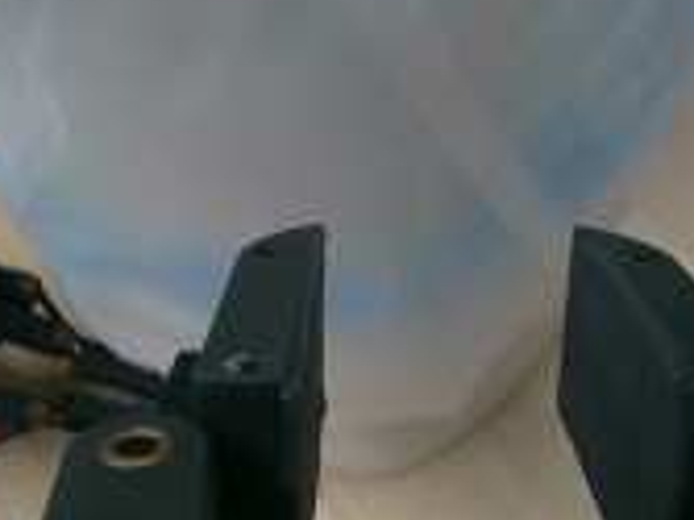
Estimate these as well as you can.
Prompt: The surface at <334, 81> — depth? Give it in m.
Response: 0.159m

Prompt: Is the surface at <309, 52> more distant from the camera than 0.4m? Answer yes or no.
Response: no

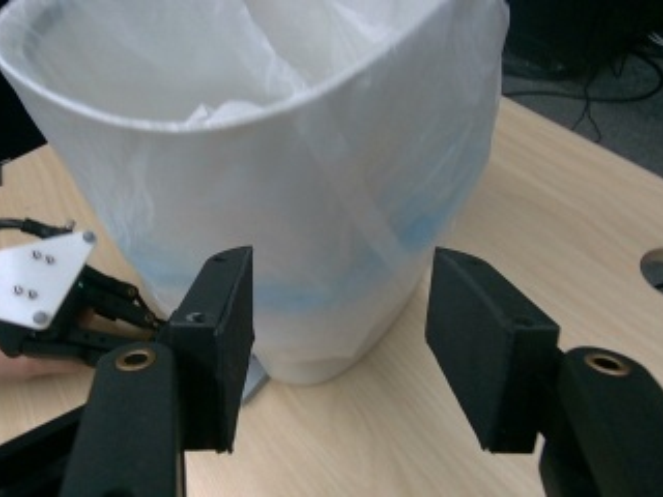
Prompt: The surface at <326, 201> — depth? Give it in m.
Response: 0.162m

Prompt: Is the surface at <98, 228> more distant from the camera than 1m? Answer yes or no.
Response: no

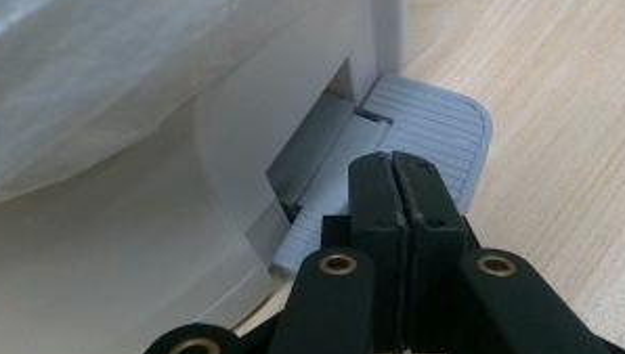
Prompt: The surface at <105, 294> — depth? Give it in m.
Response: 0.085m

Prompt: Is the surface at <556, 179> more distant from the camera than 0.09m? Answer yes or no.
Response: yes

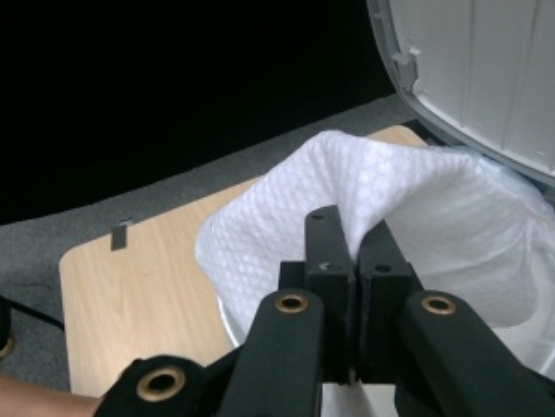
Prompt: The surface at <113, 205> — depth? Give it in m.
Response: 1.504m

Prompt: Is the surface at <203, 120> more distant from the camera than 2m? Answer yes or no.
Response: no

